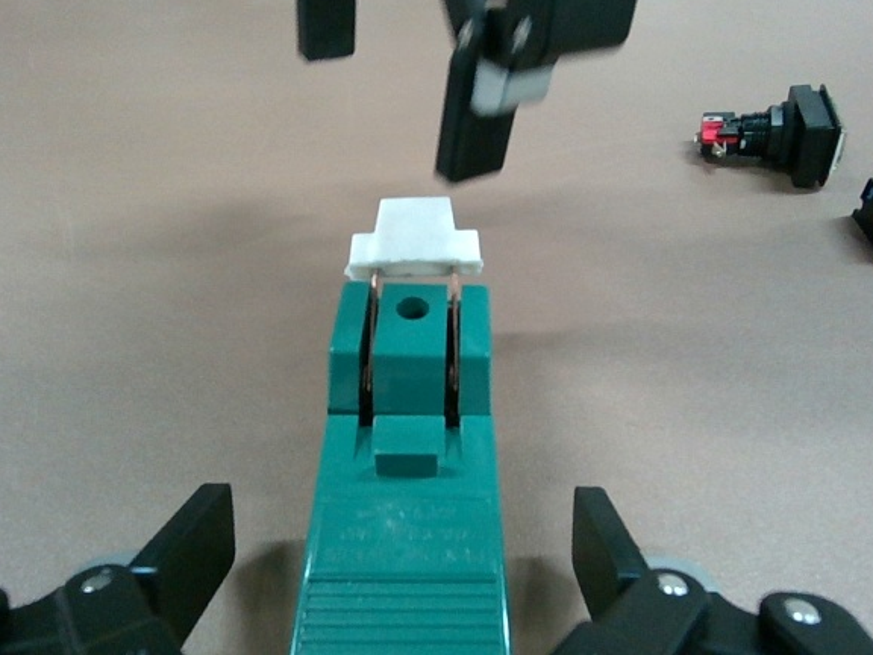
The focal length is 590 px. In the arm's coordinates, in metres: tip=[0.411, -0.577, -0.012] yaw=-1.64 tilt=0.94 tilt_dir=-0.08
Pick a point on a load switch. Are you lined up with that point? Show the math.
Load switch: pixel (405, 481)
Spot straight below the gripper: (402, 519)
Error right in the image ~ 0.003 m
Error up in the image ~ -0.008 m (measured in the arm's xy plane; from this camera angle, the point appears above the landing spot)
Image right, in the arm's axes = (cos(yaw), sin(yaw)) = (cos(-1.64), sin(-1.64)) = (-0.069, -0.998)
Image up, in the arm's axes = (-sin(yaw), cos(yaw)) = (0.998, -0.069)
Move = error right * image right + error up * image up = 0.003 * (-0.069, -0.998) + (-0.008) * (0.998, -0.069) = (-0.008, -0.002) m
Target = tip + move = (0.411, -0.577) + (-0.008, -0.002) = (0.403, -0.579) m
Distance to move = sqrt((-0.008)**2 + (-0.002)**2) = 0.008 m
Lined up (within 0.02 m)? 0.008 < 0.02, so yes
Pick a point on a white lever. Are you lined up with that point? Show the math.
White lever: pixel (416, 240)
Spot straight below the gripper: (402, 519)
Error right in the image ~ 0.003 m
Error up in the image ~ 0.065 m
Image right, in the arm's axes = (cos(yaw), sin(yaw)) = (cos(-1.64), sin(-1.64)) = (-0.069, -0.998)
Image up, in the arm's axes = (-sin(yaw), cos(yaw)) = (0.998, -0.069)
Move = error right * image right + error up * image up = 0.003 * (-0.069, -0.998) + 0.065 * (0.998, -0.069) = (0.065, -0.007) m
Target = tip + move = (0.411, -0.577) + (0.065, -0.007) = (0.476, -0.584) m
Distance to move = sqrt(0.065**2 + (-0.007)**2) = 0.065 m
Lined up (within 0.02 m)? 0.065 >= 0.02, so no
